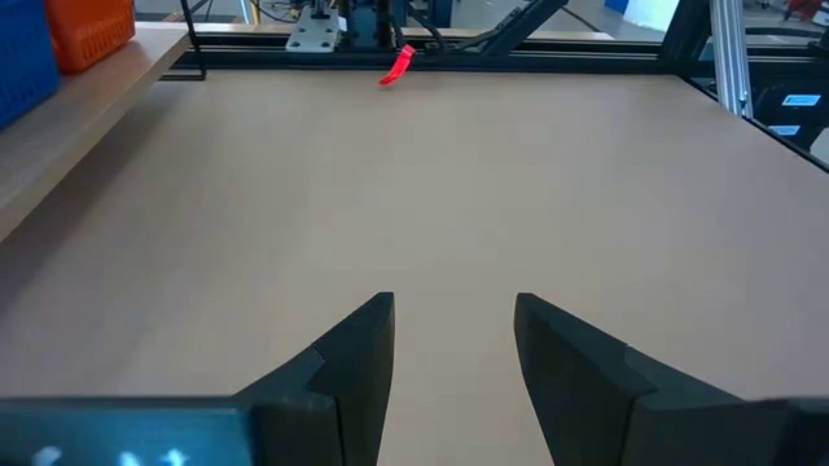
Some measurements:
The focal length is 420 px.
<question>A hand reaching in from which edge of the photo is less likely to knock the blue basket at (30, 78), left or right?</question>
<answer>right</answer>
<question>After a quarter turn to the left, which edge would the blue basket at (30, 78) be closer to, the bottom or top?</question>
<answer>bottom</answer>
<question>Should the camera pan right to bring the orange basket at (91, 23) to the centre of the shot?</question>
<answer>no</answer>
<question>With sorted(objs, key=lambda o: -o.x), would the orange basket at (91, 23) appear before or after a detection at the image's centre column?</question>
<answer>after</answer>
